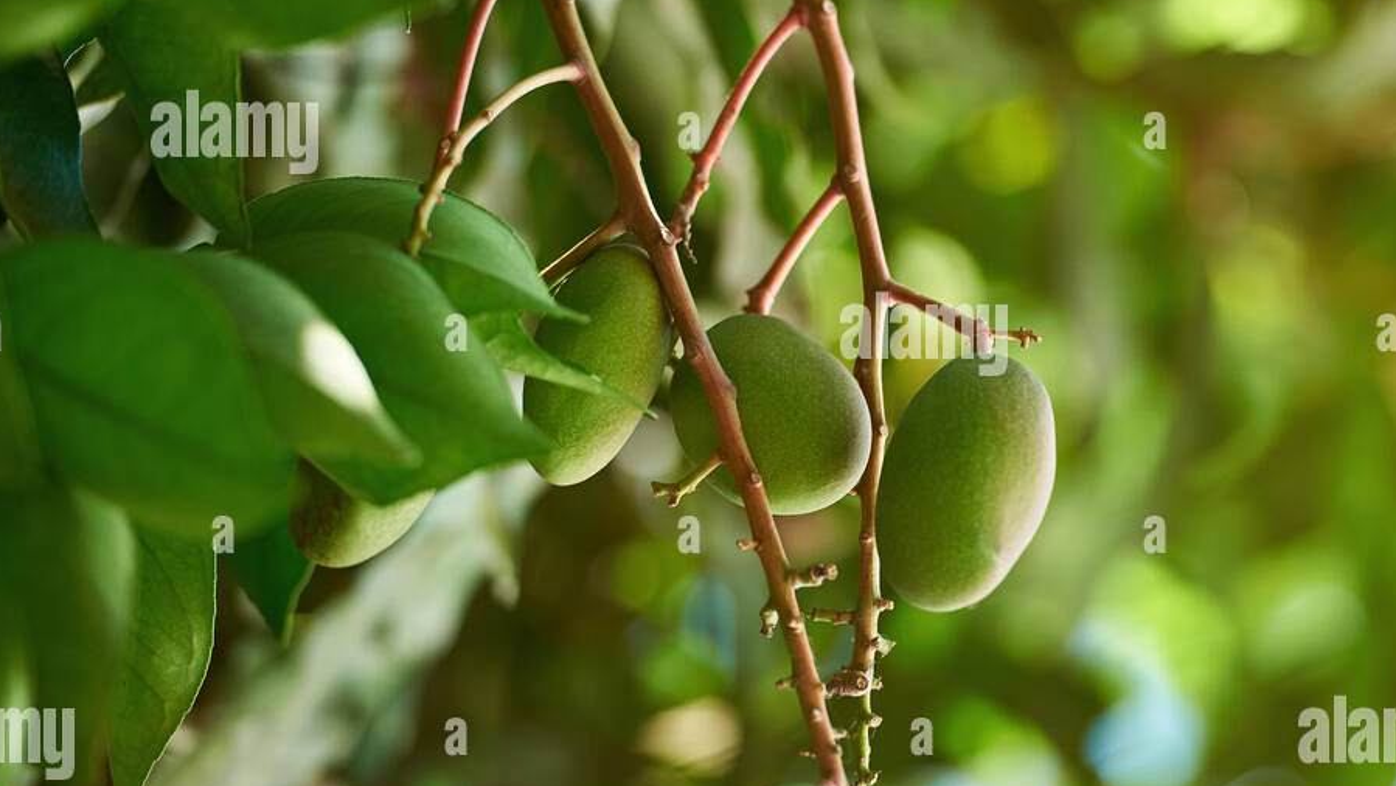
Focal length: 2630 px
Looking at the glossy green leaf at 159,660 and the reddish-brown branch at 668,277, what sits nearer the lens is the glossy green leaf.
Edge to edge, the green mango at 965,482 spans 53 millimeters.
The camera is separated from the green mango at 965,482 by 833 millimeters.
The length of the green mango at 965,482 is about 83 millimeters.
